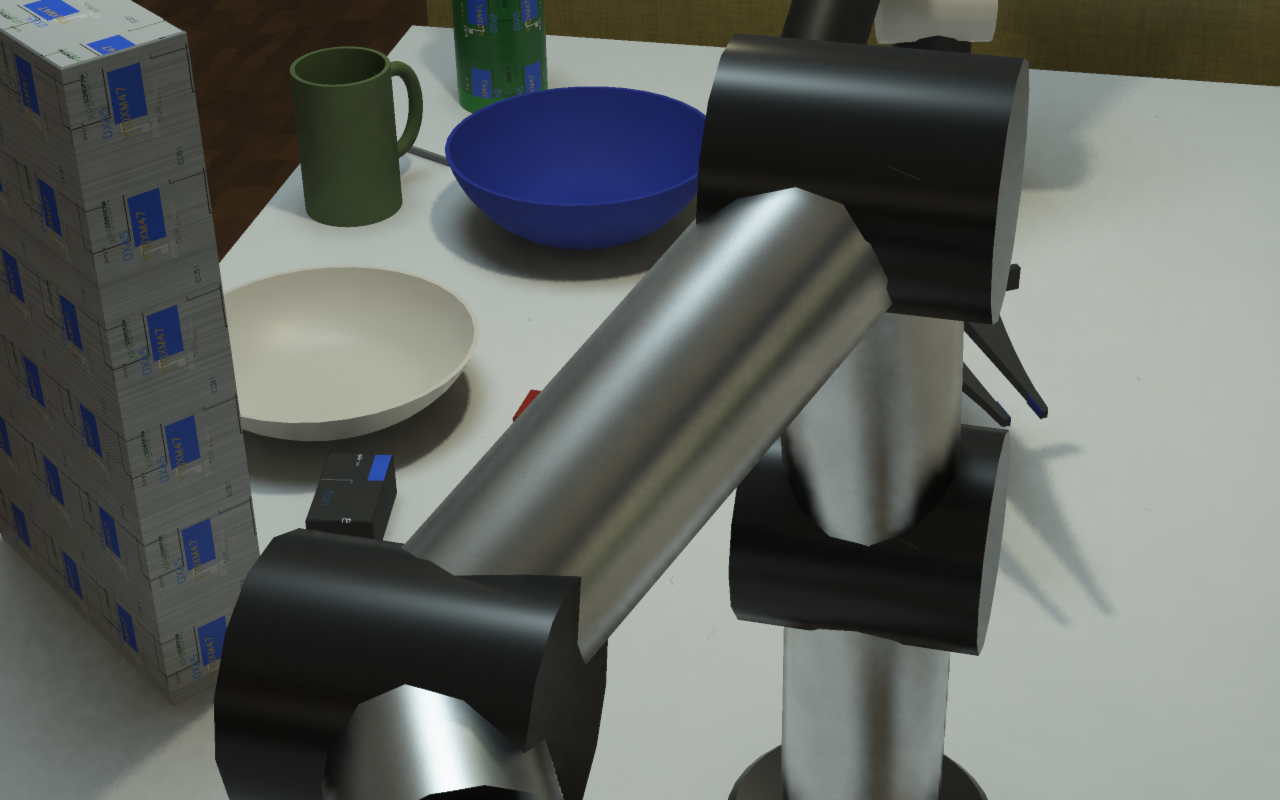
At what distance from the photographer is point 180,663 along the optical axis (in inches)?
40.85

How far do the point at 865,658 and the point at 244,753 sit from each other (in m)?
0.288

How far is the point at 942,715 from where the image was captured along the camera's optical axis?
875 mm

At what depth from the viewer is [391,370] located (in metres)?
1.297

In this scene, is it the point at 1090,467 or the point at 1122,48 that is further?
the point at 1122,48

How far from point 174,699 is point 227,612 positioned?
4.9 cm

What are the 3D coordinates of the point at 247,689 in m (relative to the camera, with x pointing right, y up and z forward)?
(-0.113, -0.083, 0.626)

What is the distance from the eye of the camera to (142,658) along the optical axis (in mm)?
1054

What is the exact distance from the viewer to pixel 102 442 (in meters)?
0.988

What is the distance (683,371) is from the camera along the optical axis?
659 millimetres

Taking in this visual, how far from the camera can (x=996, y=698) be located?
103.8 centimetres

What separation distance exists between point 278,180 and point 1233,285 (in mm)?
2079

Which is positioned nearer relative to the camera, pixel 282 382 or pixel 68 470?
pixel 68 470

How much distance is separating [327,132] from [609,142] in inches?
7.91

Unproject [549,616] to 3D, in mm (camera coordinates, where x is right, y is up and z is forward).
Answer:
(-26, -62, 620)

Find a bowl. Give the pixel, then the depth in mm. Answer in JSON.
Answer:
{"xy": [579, 163], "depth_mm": 1507}

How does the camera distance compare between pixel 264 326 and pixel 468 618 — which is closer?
pixel 468 618

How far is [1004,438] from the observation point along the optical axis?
32.19 inches
